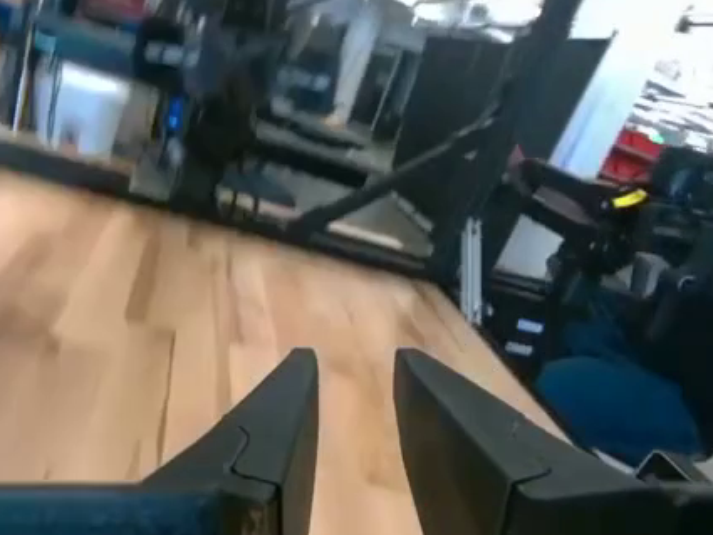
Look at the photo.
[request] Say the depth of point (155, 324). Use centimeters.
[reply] It's about 42.6 cm away.
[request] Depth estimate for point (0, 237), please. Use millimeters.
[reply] Estimated at 459 mm.
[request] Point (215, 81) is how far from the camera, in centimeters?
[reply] About 46.9 cm from the camera.
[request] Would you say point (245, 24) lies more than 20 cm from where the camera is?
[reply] yes
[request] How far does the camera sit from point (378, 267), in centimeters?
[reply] The camera is 76.7 cm from point (378, 267).
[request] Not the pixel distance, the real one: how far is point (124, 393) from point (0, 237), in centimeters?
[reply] Just about 23.5 cm.
